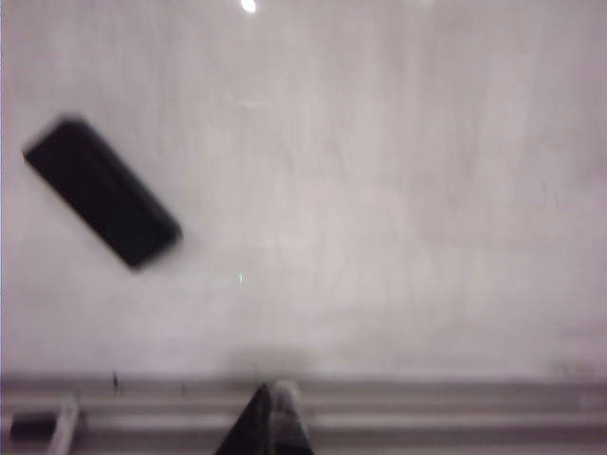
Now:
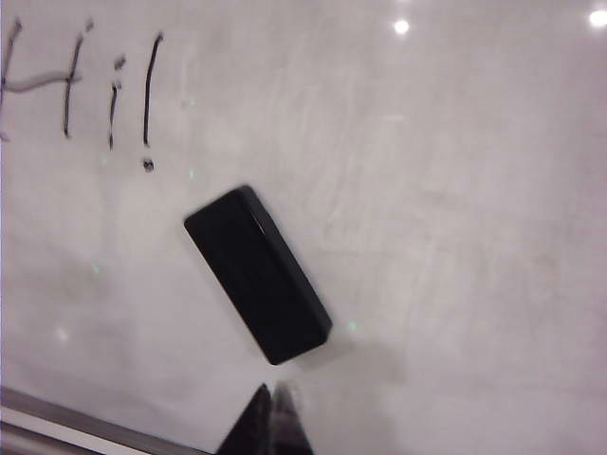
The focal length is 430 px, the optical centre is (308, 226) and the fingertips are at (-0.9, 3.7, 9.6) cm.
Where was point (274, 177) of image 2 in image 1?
[102, 108]
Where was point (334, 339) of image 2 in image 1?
[188, 244]
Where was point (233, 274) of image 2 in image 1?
[83, 196]
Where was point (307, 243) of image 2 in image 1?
[145, 164]
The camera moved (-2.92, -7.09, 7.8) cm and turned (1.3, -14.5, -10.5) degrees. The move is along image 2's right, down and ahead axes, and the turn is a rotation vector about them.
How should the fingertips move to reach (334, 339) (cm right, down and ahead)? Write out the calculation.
Match in image 1: (188, 244)
Lens distortion: small
With the camera's turn undone = (188, 244) rotated by (-1.3, 14.5, 10.5) degrees = (297, 241)
Parallax in y = 241 − 339 = -98 px
Pixels from centre = 241 − 226 = 15 px
Depth = (focal length × move down − pixels from centre × move ahead) / parallax = (430 × (-7.09) − 15 × 7.8) / (-98) = (-3048.7 − 117) / (-98) = -3165.7 / (-98) = 32.3 cm
Right of the camera = (x − centre x) × depth / focal length = (334 − 308) × 32.3 / 430 = 2.0 cm
Down from the camera = (y − centre y) × depth / focal length = (339 − 226) × 32.3 / 430 = 8.5 cm
Offset = (right, down, depth) − fingertips = (2.0, 8.5, 32.3) − (-0.9, 3.7, 9.6) = (2.9, 4.8, 22.7) cm
Between the fingers? no
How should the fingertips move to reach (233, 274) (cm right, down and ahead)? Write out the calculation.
Match in image 1: (83, 196)
Lens distortion: small
With the camera's turn undone = (83, 196) rotated by (-1.3, 14.5, 10.5) degrees = (215, 181)
Parallax in y = 181 − 274 = -93 px
Pixels from centre = 181 − 226 = -45 px
Depth = (focal length × move down − pixels from centre × move ahead) / parallax = (430 × (-7.09) − (-45) × 7.8) / (-93) = (-3048.7 − (-351)) / (-93) = -2697.7 / (-93) = 29.0 cm
Right of the camera = (x − centre x) × depth / focal length = (233 − 308) × 29.0 / 430 = -5.1 cm
Down from the camera = (y − centre y) × depth / focal length = (274 − 226) × 29.0 / 430 = 3.2 cm
Offset = (right, down, depth) − fingertips = (-5.1, 3.2, 29.0) − (-0.9, 3.7, 9.6) = (-4.2, -0.5, 19.4) cm
Between the fingers? no
